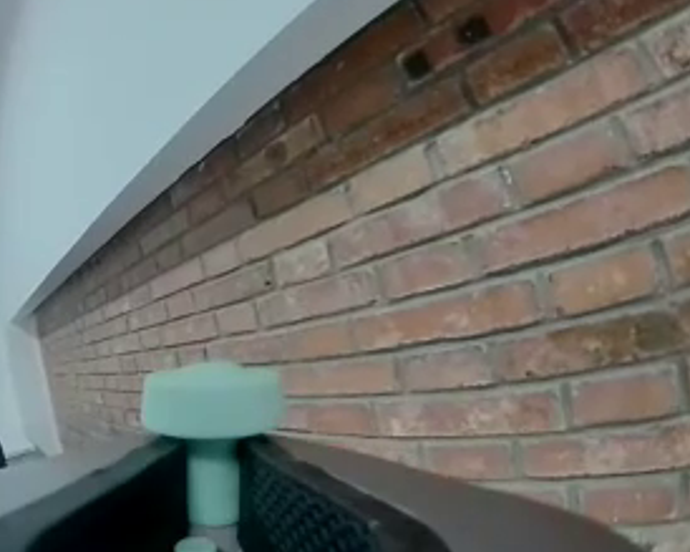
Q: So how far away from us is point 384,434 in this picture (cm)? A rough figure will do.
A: 53 centimeters
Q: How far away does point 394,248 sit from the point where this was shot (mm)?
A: 496 millimeters
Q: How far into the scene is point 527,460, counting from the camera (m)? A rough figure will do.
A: 0.43 meters
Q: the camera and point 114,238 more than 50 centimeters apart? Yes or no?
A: yes
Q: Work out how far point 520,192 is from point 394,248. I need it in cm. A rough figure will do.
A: 16 centimeters
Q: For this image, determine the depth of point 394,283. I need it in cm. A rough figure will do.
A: 50 centimeters
